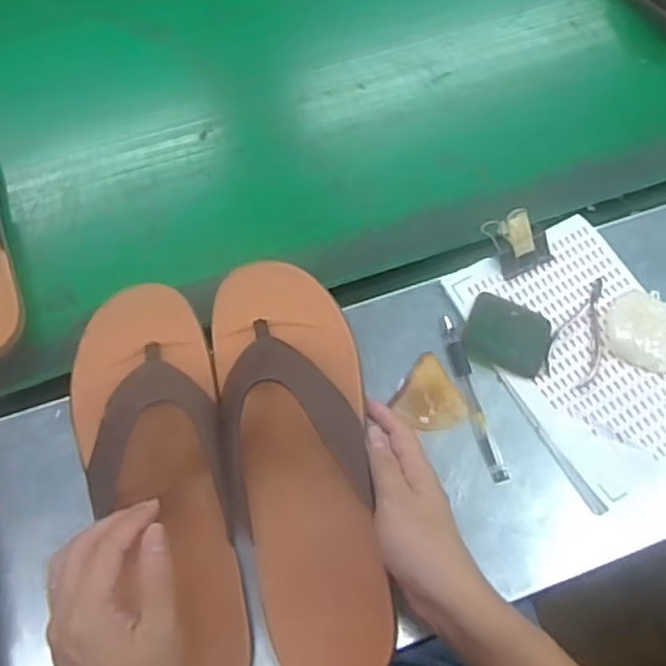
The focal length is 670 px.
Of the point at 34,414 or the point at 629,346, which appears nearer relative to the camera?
the point at 34,414

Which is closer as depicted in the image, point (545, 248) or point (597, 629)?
point (545, 248)

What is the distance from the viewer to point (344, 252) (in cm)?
62.6

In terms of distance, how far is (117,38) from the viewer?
0.685 meters

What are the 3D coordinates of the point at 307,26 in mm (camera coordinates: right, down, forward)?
(-30, -343, 711)

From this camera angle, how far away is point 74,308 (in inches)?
22.85

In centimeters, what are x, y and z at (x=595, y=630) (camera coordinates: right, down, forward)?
(46.8, 53.3, 138.3)

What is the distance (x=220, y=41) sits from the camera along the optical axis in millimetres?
699

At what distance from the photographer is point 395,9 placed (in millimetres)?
732

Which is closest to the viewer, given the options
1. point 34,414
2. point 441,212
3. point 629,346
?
point 34,414

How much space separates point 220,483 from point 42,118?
1.416 ft

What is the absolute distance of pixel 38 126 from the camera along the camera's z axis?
0.641 meters

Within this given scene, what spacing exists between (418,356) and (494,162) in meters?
0.232

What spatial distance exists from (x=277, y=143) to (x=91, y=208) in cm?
19.4

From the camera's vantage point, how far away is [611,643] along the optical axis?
4.502ft

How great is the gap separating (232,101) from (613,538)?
50.8 centimetres

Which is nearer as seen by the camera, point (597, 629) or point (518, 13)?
point (518, 13)

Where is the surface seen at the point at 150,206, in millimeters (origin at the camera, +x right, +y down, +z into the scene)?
(-176, -123, 615)

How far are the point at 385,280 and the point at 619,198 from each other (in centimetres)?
25.5

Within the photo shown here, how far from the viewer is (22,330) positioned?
0.552m

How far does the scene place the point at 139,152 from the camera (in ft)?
2.062

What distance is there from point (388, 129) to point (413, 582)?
1.409 feet

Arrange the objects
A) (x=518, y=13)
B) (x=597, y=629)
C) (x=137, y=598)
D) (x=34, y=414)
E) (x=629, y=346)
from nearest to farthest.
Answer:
(x=137, y=598) → (x=34, y=414) → (x=629, y=346) → (x=518, y=13) → (x=597, y=629)
